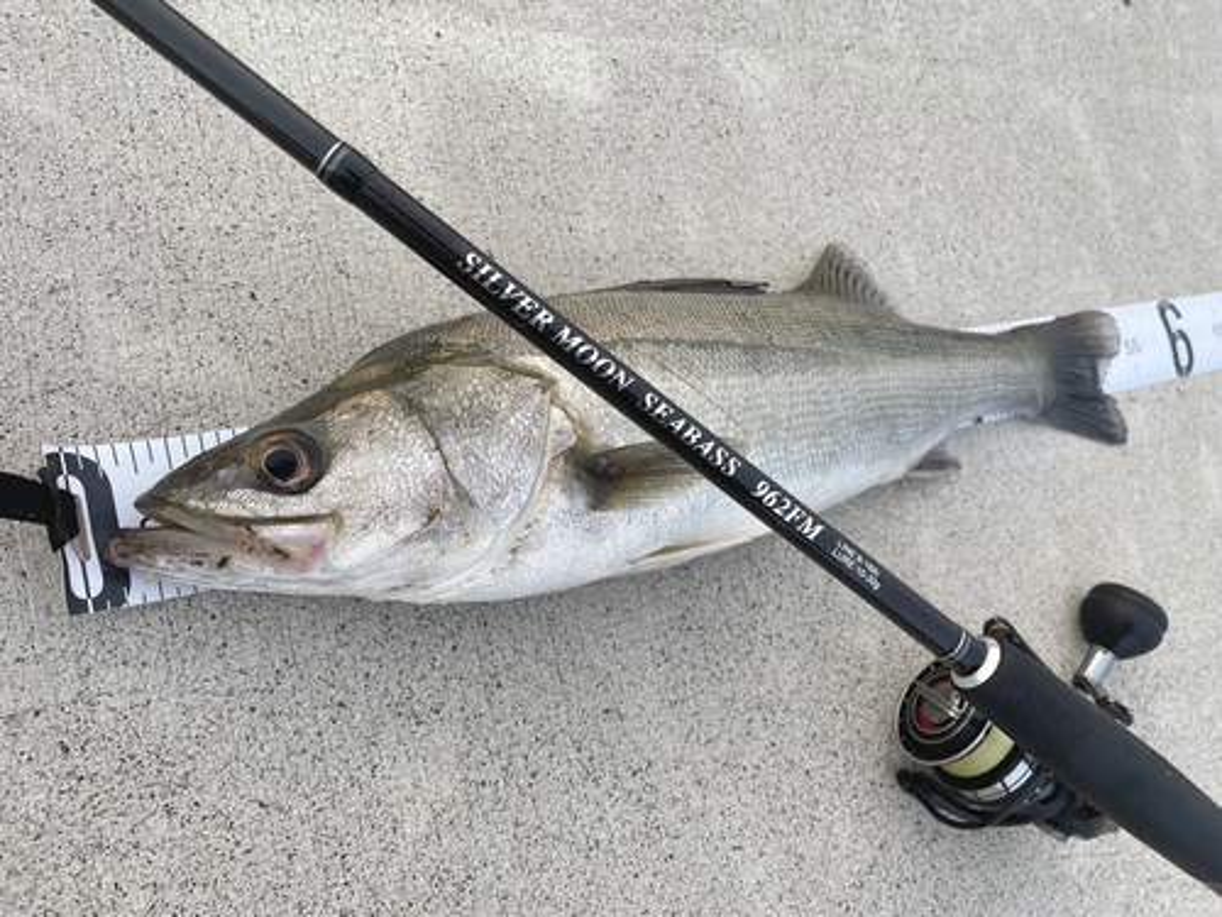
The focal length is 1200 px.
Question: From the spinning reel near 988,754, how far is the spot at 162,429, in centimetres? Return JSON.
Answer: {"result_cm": 41.6}

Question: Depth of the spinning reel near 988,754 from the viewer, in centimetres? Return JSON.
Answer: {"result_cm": 58.0}

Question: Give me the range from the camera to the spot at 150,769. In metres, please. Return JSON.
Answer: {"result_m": 0.509}

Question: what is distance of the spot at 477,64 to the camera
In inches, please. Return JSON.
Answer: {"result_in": 25.5}

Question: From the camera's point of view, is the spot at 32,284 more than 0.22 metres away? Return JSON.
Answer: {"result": true}

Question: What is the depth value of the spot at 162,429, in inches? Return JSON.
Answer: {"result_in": 21.2}

